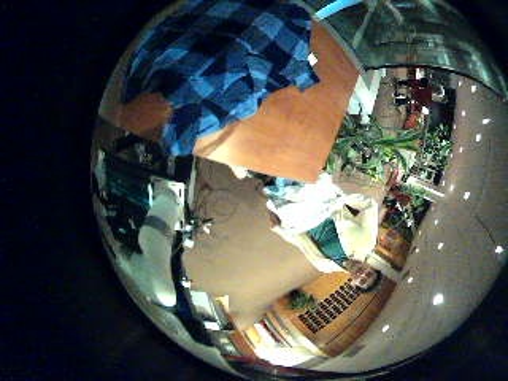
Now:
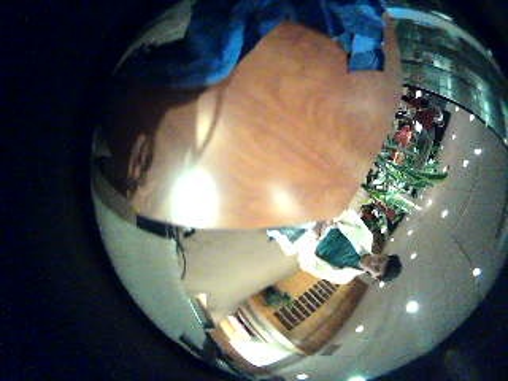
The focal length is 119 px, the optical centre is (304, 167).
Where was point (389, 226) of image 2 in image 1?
[415, 219]
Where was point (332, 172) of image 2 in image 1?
[276, 134]
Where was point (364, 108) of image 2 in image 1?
[289, 93]
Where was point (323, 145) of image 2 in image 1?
[259, 118]
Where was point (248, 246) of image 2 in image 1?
[266, 243]
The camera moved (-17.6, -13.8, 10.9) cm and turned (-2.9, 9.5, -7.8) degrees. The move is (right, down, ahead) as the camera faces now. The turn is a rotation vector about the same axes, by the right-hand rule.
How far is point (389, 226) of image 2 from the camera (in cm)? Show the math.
In image 1: (415, 219)
Lens distortion: too large to triangulate
Depth by eye: about 584.3 cm
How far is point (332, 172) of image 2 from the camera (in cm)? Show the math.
In image 1: (276, 134)
Lens distortion: small
Without the rotation = (276, 134) rotated by (2.9, -9.5, 7.8) degrees = (259, 120)
Shift in x = 259 - 332 = -73 px
Pixels from centre = 259 - 304 = -45 px
Depth = (focal length * move right - pixels from centre * move ahead) / shift = (119 * (-17.6) - (-45) * 10.9) / (-73) = (-2094.4 - (-490.5)) / (-73) = -1603.9 / (-73) = 22.0 cm
